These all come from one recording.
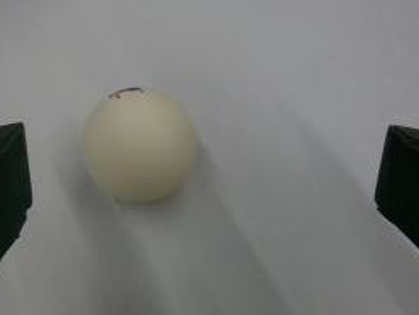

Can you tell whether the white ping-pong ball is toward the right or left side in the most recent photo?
left
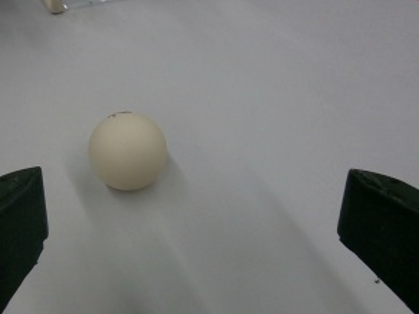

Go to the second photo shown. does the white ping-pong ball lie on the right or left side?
left
